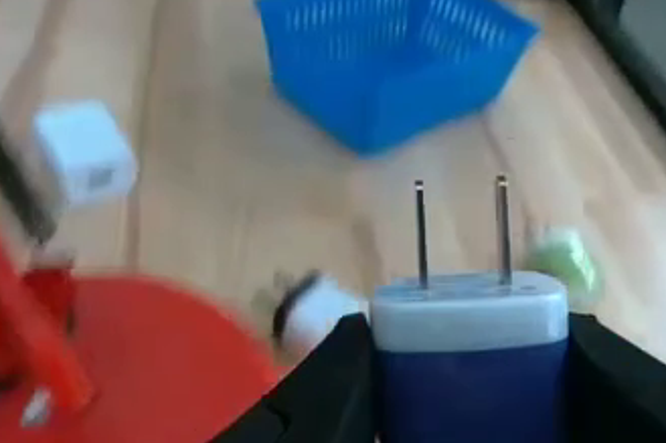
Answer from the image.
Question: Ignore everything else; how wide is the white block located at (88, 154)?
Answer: 3.7 cm wide.

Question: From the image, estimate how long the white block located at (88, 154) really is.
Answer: Somewhere around 5.4 cm.

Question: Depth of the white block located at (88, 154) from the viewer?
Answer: About 32.5 cm.

